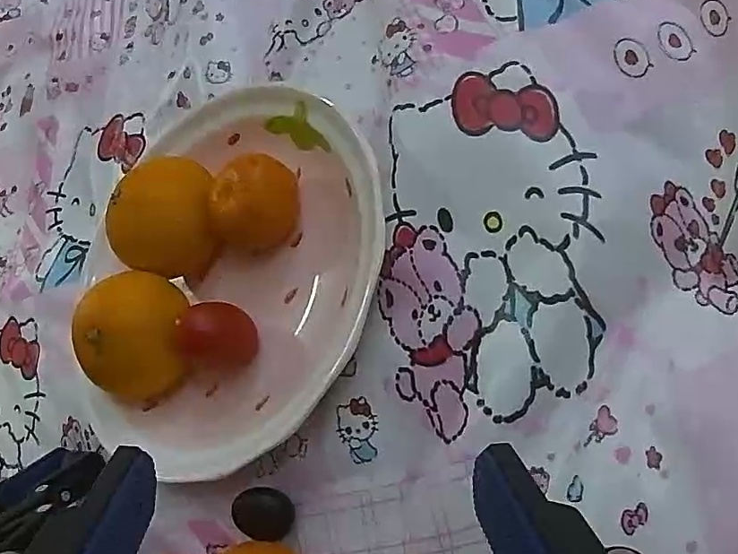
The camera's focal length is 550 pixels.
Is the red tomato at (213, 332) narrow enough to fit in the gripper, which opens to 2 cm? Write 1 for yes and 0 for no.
0

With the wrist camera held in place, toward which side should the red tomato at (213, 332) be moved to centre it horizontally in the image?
right

